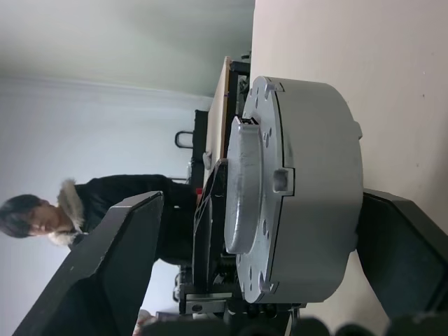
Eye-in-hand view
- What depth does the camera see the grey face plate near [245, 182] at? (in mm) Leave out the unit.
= 93
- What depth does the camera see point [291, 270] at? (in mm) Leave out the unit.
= 87
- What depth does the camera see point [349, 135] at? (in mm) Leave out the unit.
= 82
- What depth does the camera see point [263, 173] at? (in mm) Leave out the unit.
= 92
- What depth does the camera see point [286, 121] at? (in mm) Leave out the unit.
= 81
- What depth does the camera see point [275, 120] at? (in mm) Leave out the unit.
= 80
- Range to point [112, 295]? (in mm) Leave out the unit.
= 60
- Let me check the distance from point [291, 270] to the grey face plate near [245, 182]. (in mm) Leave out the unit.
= 32
